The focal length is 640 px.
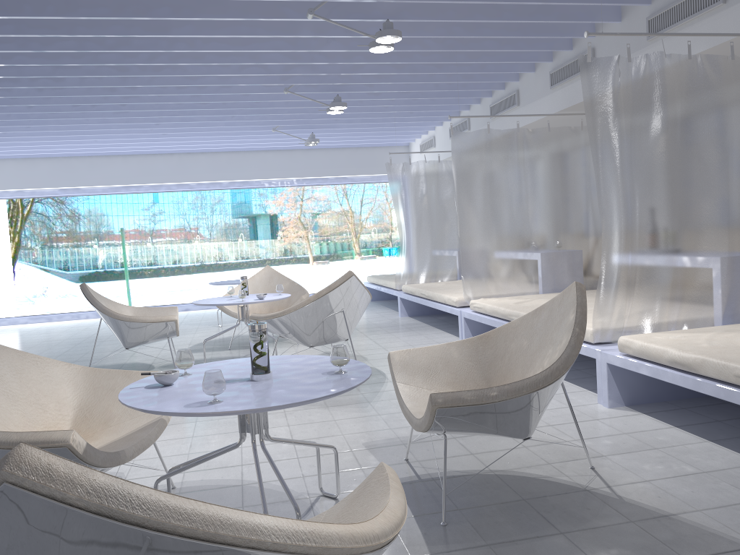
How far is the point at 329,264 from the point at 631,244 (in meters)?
9.00

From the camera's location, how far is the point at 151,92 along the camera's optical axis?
19.9 feet

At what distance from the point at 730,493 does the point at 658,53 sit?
2266 millimetres

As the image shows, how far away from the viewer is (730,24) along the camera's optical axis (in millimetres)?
3719

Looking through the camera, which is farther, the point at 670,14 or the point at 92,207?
the point at 92,207

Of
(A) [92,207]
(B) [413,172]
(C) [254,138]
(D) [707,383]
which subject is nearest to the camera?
(D) [707,383]

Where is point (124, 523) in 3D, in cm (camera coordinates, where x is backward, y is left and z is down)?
(-79, 30, 30)

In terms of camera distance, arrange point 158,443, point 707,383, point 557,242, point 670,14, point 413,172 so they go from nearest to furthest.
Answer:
point 707,383
point 158,443
point 670,14
point 557,242
point 413,172

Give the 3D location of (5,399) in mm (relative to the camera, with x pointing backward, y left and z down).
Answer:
(-2381, 1355, 452)

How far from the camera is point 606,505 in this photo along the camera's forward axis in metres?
2.24

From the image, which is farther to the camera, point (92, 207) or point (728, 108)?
point (92, 207)

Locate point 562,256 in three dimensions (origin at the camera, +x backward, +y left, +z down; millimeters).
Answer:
(-5773, -1735, -186)

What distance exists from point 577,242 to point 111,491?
18.1ft

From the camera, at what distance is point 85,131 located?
26.0ft

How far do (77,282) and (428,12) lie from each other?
9.04 meters

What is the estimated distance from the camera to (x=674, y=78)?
11.3ft

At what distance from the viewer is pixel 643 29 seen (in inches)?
177

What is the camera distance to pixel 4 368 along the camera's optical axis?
2.46 metres

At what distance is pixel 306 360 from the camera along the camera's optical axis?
7.94 ft

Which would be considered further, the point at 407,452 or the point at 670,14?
the point at 670,14

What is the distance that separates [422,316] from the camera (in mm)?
7651

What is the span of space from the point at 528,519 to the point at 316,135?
7692mm

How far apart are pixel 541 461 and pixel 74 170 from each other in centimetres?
889
